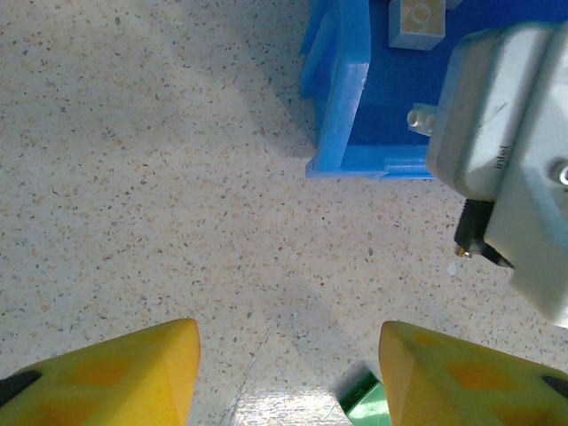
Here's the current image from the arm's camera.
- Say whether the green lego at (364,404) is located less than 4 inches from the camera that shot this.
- no
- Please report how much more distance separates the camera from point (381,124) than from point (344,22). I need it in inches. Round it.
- 4 inches
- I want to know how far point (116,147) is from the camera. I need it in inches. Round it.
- 9 inches
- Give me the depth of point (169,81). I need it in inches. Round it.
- 9 inches
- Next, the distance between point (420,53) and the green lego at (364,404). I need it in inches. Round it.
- 10 inches
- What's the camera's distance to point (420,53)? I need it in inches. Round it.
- 10 inches
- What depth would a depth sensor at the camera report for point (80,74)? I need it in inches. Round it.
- 9 inches
